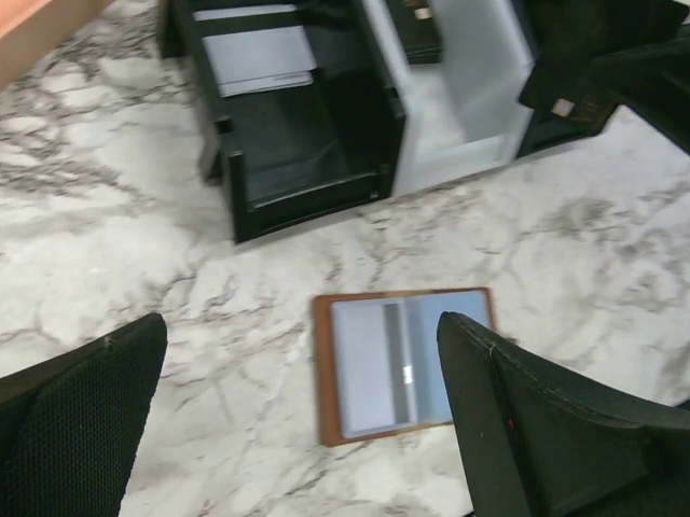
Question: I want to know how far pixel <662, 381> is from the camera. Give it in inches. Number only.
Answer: 18.4

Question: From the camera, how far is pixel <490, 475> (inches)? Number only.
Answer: 4.2

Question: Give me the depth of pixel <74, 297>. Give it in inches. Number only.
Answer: 10.7

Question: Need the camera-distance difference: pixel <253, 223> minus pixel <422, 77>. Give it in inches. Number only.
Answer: -4.7

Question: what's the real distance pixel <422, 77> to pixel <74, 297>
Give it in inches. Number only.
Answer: 12.5

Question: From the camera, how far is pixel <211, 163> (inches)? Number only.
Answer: 11.3

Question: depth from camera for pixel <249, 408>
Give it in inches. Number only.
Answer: 12.0

